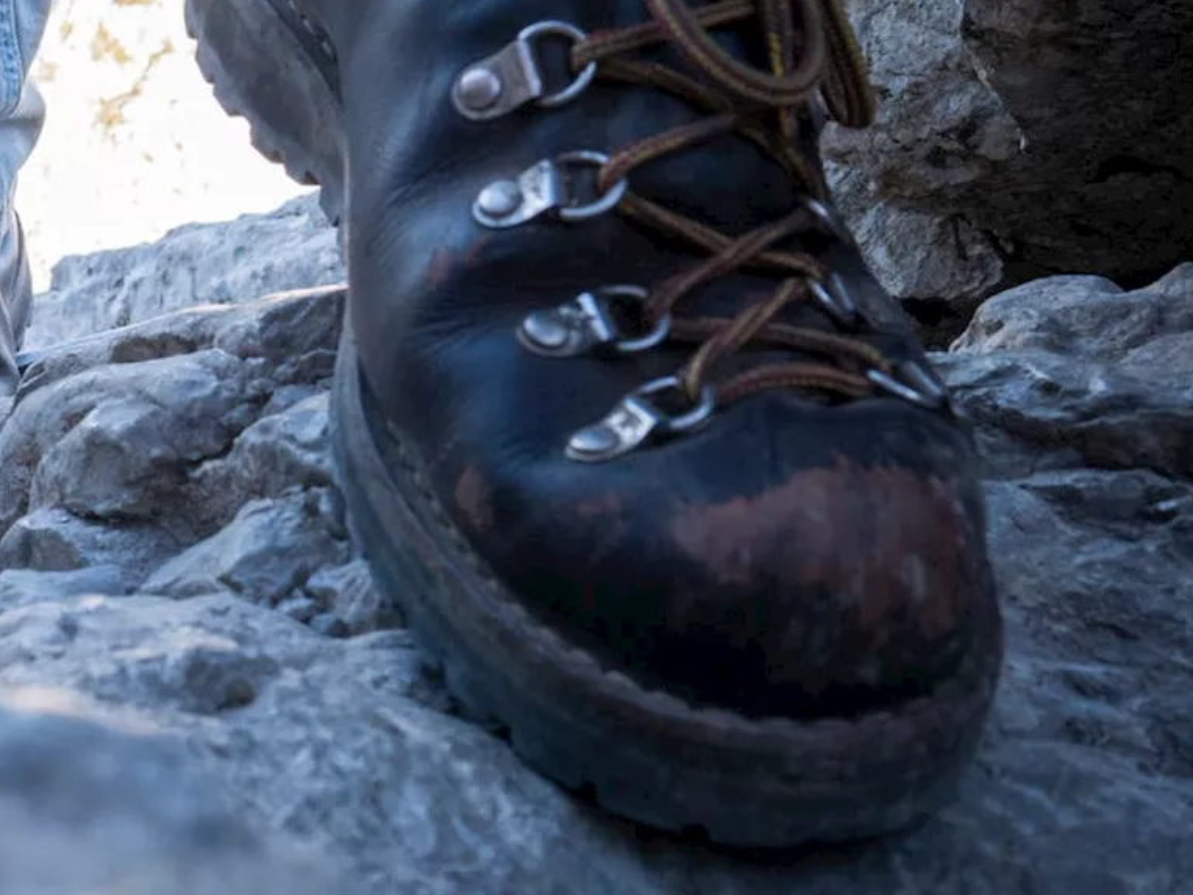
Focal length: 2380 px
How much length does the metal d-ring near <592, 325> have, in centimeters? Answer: 3.5 cm
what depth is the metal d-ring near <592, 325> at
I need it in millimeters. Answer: 557 mm
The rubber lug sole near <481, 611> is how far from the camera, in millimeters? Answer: 550 mm
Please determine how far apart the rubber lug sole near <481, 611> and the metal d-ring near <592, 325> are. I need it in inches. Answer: 2.8 in
